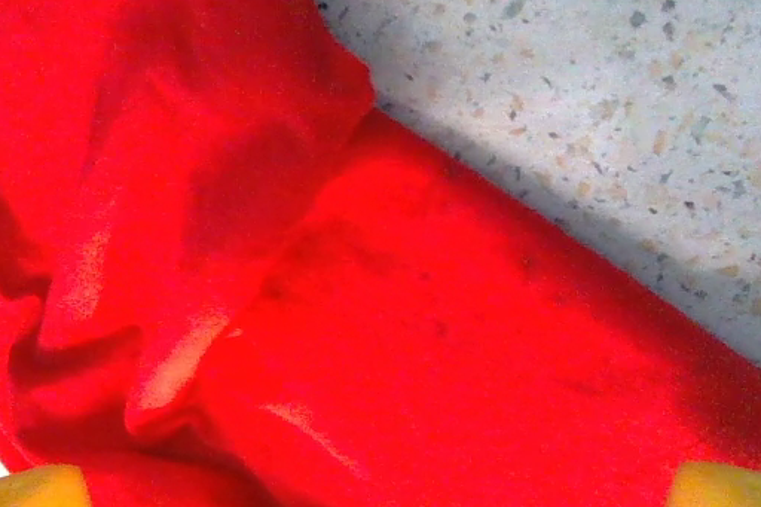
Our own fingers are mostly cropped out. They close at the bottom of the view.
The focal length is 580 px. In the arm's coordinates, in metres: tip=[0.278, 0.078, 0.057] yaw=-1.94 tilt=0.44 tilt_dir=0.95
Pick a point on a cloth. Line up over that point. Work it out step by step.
Cloth: pixel (347, 394)
Spot straight below the gripper: (454, 374)
Offset right in the picture ≈ -0.026 m
Offset up in the picture ≈ -0.010 m
Picture right, in the arm's axes = (cos(yaw), sin(yaw)) = (cos(-1.94), sin(-1.94)) = (-0.361, -0.933)
Picture up, in the arm's axes = (-sin(yaw), cos(yaw)) = (0.933, -0.361)
Move = offset right × picture right + offset up × picture up = -0.026 × (-0.361, -0.933) + (-0.010) × (0.933, -0.361) = (0.000, 0.028) m
New position = tip + move = (0.278, 0.078) + (0.000, 0.028) = (0.278, 0.106) m
Distance to move = √(0.000² + 0.028²) = 0.028 m
Lined up to begin with (within 0.02 m)? 0.028 ≥ 0.02, so no
